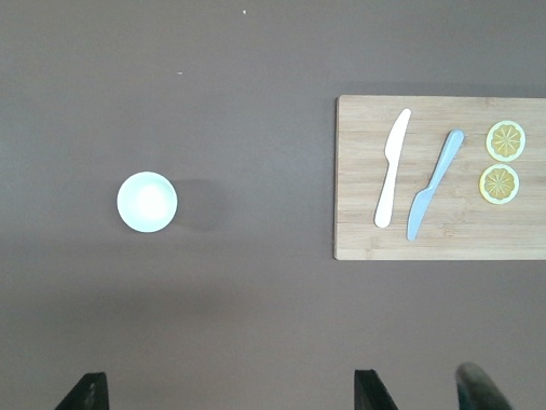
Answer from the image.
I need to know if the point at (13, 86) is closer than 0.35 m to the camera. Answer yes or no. No
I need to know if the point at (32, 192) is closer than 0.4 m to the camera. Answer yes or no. No
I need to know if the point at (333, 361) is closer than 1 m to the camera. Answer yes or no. Yes
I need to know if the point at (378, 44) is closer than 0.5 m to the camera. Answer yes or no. No
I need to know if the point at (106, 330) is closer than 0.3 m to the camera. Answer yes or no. No
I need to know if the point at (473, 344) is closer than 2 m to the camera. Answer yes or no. Yes
